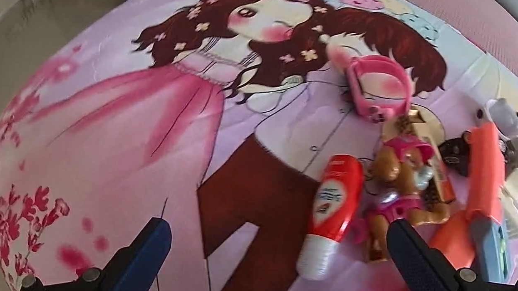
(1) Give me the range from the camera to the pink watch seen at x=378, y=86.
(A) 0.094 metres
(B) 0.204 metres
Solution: B
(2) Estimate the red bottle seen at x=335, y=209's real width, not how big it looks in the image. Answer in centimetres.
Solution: 2.1 centimetres
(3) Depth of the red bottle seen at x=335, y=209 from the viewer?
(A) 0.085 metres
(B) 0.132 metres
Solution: B
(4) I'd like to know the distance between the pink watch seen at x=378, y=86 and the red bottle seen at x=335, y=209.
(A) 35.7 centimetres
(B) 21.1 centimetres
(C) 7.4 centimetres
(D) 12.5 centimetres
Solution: D
